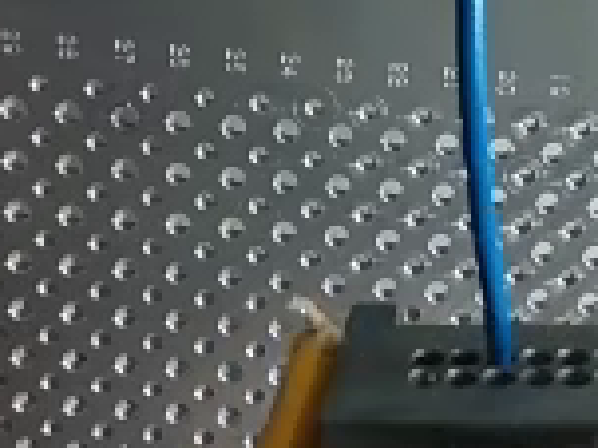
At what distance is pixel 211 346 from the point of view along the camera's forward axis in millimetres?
488

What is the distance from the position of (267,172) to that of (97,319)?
9.1 centimetres

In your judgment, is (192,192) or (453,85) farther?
(192,192)

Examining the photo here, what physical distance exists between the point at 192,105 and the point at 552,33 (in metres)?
0.136

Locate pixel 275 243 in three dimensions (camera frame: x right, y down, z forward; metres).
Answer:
(-0.009, 0.008, 0.467)

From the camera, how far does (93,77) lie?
0.458m

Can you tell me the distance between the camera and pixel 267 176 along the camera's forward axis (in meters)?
0.459

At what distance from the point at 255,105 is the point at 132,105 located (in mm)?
45

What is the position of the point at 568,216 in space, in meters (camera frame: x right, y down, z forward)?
(0.101, -0.003, 0.444)

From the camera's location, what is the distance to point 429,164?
44.7 centimetres

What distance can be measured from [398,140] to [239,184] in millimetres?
63

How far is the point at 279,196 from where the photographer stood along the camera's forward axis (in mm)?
461

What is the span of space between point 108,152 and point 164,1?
2.42 inches

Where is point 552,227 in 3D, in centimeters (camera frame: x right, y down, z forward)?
(9.6, 0.2, 44.6)

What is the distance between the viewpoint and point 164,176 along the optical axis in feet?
1.528

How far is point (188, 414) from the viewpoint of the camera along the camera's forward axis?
497mm

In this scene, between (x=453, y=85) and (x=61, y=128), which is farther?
(x=61, y=128)

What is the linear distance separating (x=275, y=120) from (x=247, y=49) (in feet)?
0.092

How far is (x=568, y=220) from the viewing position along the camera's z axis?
0.444m

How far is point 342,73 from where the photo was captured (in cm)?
44.2
